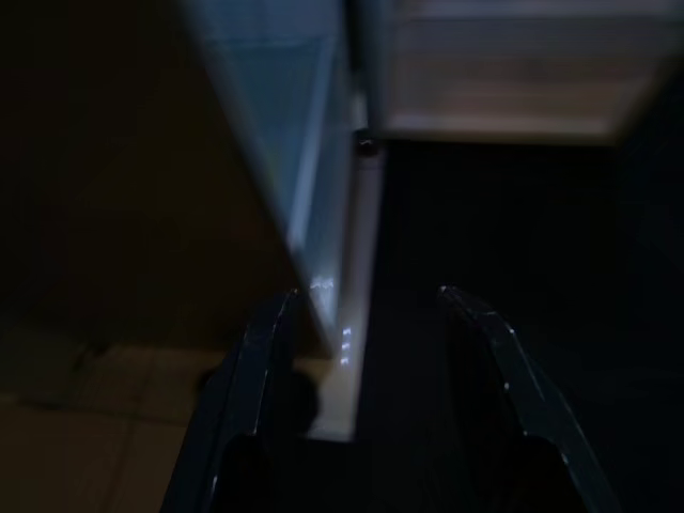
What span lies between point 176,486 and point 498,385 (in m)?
0.052

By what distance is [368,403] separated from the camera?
63.0 cm

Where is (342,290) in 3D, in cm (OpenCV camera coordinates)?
(-0.5, 5.6, 71.2)

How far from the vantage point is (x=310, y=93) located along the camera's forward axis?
57.6 centimetres

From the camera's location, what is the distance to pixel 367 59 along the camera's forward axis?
0.660 metres

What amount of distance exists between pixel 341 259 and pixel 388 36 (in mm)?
343

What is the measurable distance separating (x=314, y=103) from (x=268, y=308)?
20.43 inches

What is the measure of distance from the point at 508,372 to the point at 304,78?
60.1cm

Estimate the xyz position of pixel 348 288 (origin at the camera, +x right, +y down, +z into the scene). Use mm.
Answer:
(5, 53, 715)

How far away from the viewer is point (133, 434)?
2.178ft

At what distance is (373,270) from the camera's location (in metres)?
0.727

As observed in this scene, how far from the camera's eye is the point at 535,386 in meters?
0.071

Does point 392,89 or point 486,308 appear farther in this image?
point 392,89

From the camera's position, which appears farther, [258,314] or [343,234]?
[343,234]

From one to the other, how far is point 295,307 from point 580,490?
6.2 centimetres

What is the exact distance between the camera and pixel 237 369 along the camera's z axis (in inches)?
2.90

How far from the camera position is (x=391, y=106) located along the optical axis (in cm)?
77.1

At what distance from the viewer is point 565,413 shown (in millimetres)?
68

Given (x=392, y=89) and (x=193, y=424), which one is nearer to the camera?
(x=193, y=424)

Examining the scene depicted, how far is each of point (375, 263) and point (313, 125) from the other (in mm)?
274

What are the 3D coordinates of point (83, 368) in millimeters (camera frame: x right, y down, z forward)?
(-444, 191, 735)
